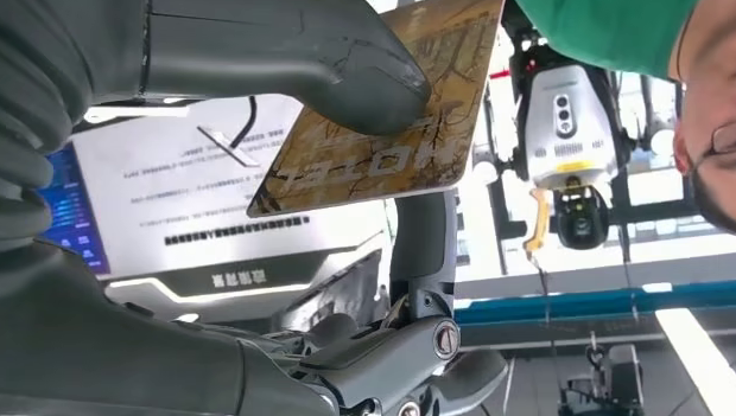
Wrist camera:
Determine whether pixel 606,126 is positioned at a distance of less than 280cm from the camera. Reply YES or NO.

YES

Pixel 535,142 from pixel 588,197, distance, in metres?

0.23m or so.

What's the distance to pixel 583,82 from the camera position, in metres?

I'd say 1.41m.

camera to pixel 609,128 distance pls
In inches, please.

Approximately 55in.

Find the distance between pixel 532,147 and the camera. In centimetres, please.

It's 145cm away.

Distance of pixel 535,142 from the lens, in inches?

That's 57in.

